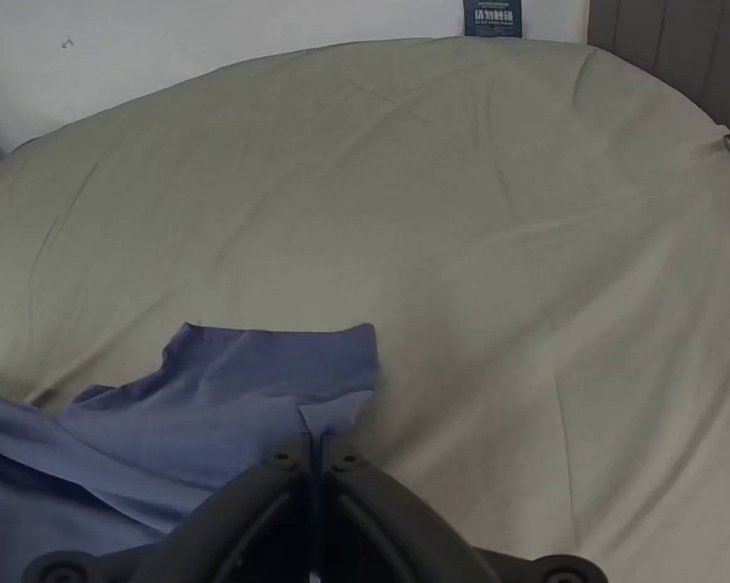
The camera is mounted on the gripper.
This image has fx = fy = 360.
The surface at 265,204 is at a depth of 369 mm.
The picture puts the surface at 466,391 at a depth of 234 mm.
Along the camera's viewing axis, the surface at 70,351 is 274 mm out.
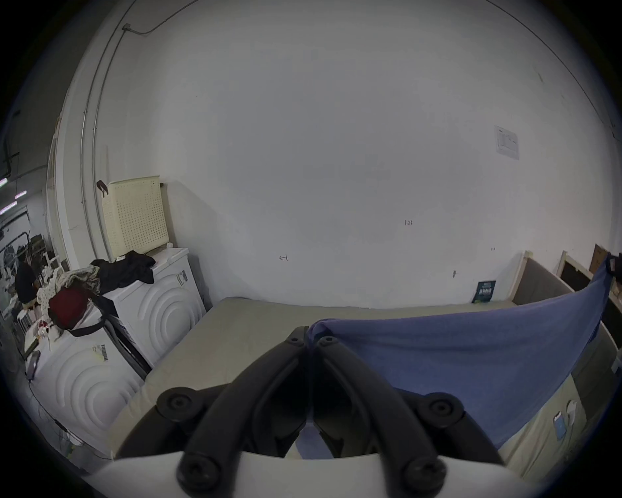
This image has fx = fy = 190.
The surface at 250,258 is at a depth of 1038 mm.
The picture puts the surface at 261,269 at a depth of 1050 mm.
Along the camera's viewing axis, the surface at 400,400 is 45 mm out.
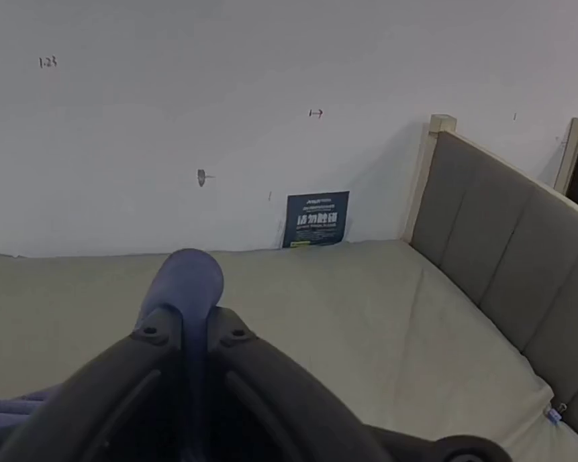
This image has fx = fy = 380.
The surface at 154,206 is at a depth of 867 mm.
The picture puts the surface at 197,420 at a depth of 96 mm.
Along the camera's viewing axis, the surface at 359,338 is 719 mm out.
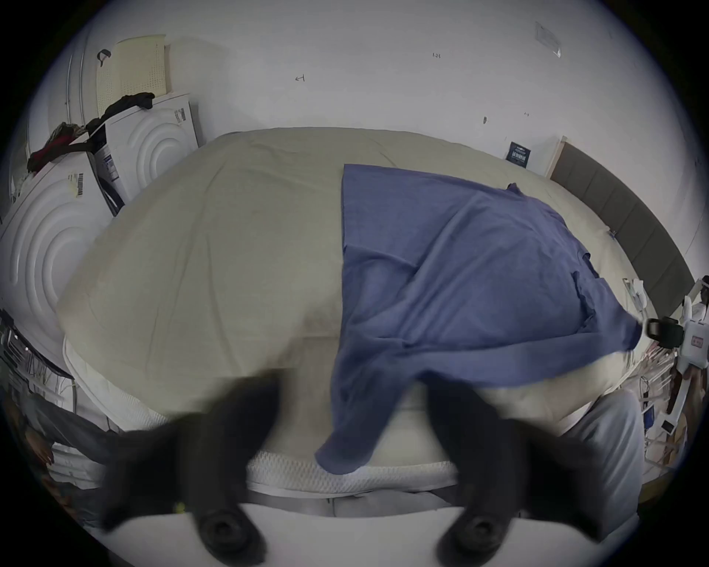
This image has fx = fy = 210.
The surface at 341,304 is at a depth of 204 mm.
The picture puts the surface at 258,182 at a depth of 362 mm.
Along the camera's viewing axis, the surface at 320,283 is 218 mm out.
